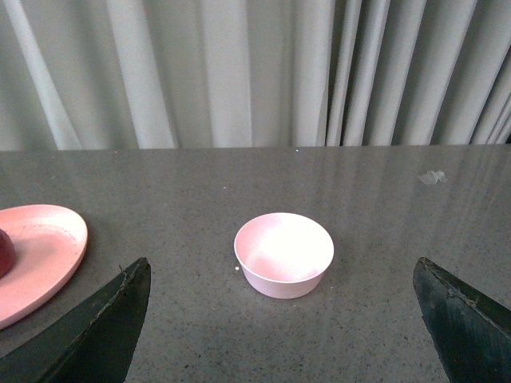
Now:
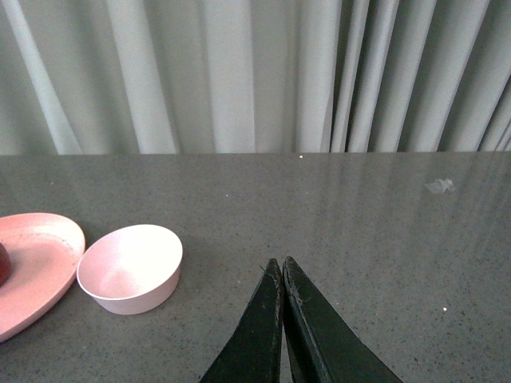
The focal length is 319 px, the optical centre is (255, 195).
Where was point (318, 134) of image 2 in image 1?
[314, 128]
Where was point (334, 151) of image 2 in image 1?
[329, 145]
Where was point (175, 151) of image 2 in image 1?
[173, 146]
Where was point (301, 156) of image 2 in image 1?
[297, 150]
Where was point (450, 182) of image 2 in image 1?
[442, 173]
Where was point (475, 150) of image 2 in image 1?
[467, 143]
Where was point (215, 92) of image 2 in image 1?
[213, 88]
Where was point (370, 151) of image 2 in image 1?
[364, 144]
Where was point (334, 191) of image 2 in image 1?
[329, 183]
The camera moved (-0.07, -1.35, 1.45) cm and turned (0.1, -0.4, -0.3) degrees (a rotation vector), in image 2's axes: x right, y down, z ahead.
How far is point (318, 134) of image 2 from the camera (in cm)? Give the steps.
Match in image 1: (314, 128)
Lens distortion: small
With the camera's turn undone = (314, 128) rotated by (-0.1, 0.4, 0.3) degrees = (317, 129)
Shift in y = 129 - 134 = -5 px, too small to triangulate
Depth by eye ≈ 66.5 cm
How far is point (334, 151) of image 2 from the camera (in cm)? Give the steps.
Match in image 1: (329, 145)
Lens distortion: small
With the camera's turn undone = (329, 145) rotated by (-0.1, 0.4, 0.3) degrees = (332, 146)
Shift in y = 146 - 151 = -5 px, too small to triangulate
Depth by eye ≈ 70.8 cm
